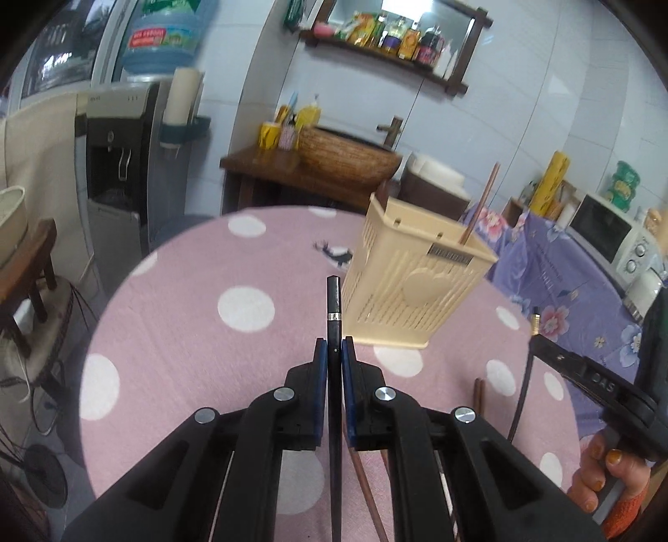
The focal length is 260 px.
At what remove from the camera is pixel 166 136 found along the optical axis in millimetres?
509

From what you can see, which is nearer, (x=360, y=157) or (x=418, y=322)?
(x=418, y=322)

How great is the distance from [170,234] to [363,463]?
33.74 inches

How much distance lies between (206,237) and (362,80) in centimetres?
100.4

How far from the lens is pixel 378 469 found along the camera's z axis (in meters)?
0.18

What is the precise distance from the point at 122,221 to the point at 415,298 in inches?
34.03

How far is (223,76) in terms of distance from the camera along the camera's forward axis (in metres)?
0.57

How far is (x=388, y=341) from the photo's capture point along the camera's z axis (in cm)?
30.3

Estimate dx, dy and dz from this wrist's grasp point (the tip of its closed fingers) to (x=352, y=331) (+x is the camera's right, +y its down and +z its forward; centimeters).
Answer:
(2.0, 2.4, 15.5)

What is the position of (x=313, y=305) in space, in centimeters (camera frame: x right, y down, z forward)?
(-2.7, 3.2, 32.4)

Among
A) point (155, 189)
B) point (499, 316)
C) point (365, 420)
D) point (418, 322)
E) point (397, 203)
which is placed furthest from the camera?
point (155, 189)

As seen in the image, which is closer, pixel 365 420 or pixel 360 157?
pixel 365 420

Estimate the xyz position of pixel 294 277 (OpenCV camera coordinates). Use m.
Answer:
(-0.056, -0.004, 0.355)

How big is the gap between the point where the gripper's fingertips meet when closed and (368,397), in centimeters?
5.6

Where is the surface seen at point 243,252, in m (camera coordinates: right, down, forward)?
(-0.136, -0.041, 0.363)

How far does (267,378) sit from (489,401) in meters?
0.28

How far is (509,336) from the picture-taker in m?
0.41

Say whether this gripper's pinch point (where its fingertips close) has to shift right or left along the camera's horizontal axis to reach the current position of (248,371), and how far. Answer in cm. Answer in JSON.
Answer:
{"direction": "left", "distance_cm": 8.2}

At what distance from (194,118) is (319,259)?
0.67 m

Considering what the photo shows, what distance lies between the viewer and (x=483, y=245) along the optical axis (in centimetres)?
25.3

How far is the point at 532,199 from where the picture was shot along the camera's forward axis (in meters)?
0.93

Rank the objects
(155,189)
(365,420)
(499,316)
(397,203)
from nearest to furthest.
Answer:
1. (365,420)
2. (397,203)
3. (499,316)
4. (155,189)

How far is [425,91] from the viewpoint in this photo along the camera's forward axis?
2.823ft

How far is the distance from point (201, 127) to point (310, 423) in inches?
32.79

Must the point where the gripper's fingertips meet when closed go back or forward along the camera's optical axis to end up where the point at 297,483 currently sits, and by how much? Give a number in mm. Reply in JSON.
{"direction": "forward", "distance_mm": 24}

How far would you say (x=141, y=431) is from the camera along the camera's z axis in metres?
0.14

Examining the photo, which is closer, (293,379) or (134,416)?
(293,379)
